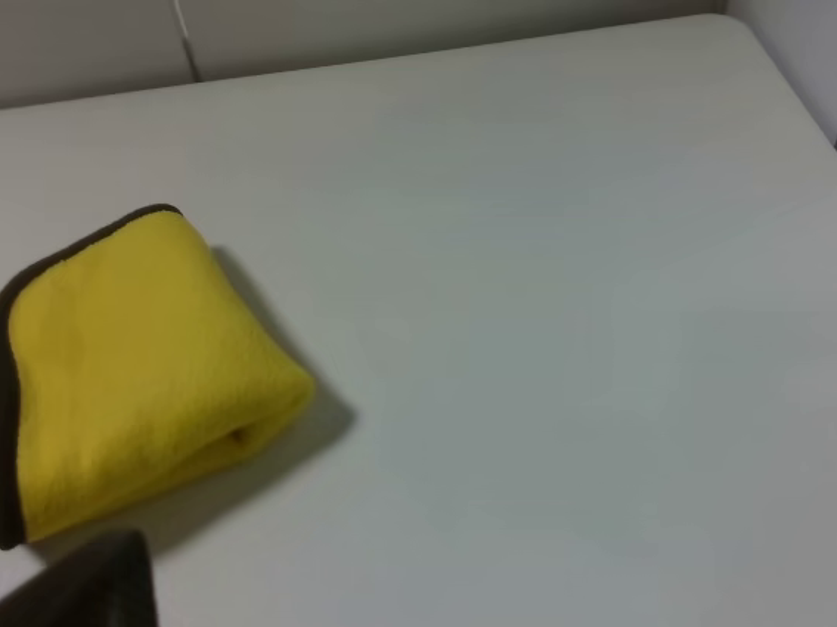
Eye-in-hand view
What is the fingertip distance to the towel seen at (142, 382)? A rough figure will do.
0.34 meters
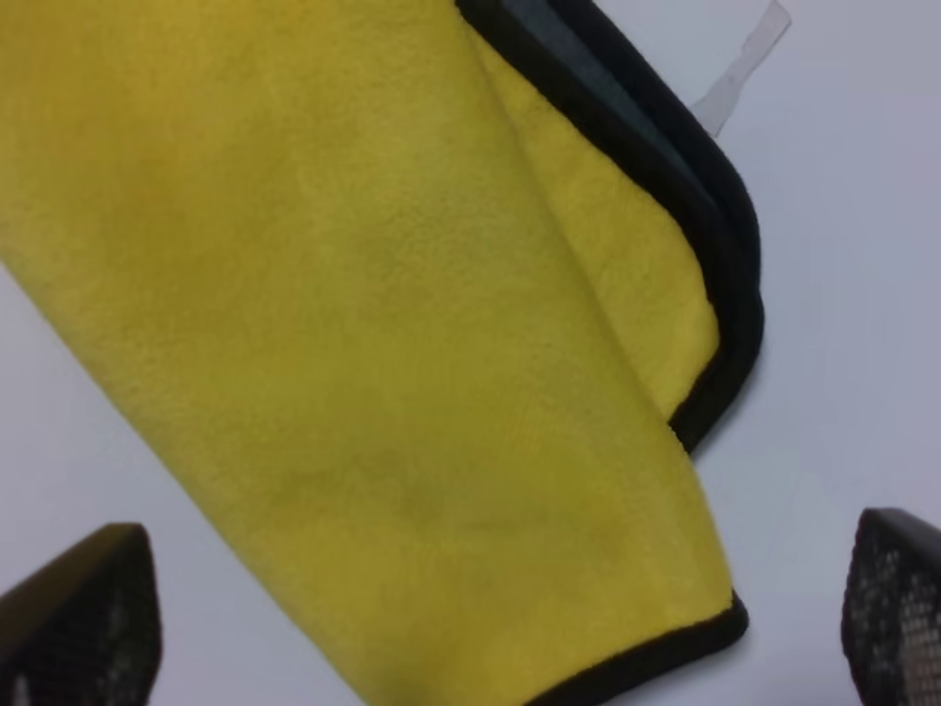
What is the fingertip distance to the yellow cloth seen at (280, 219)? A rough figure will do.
0.12 meters
